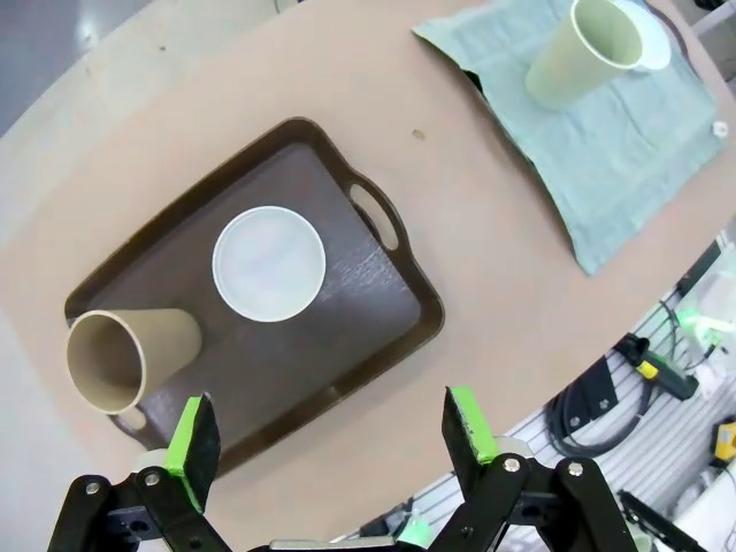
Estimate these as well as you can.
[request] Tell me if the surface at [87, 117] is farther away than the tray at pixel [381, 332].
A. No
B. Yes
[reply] B
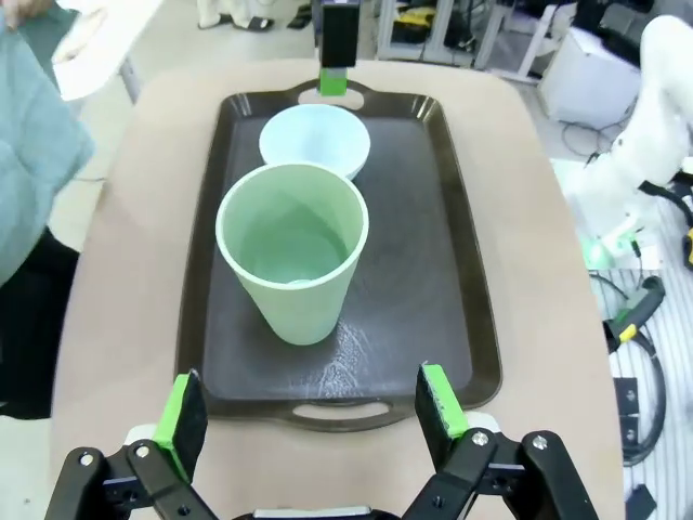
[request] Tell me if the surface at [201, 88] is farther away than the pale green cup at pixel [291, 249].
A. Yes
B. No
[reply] A
